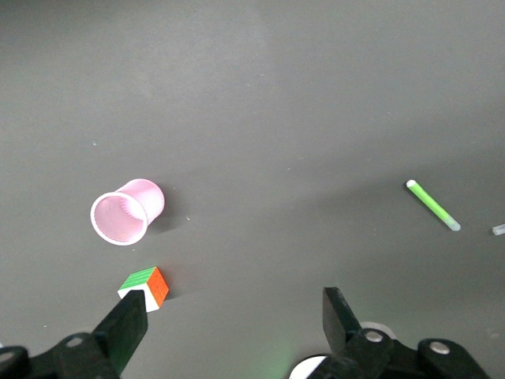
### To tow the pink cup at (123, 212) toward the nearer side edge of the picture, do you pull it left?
Yes

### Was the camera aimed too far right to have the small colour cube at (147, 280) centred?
Yes

